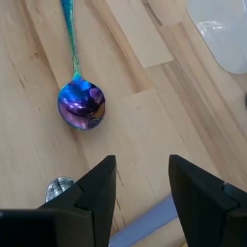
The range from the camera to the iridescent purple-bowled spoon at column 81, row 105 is 18.7 cm.
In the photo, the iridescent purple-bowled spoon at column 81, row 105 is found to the left of the gripper.
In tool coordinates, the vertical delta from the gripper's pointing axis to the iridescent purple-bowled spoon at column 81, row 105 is 0.5 cm up.
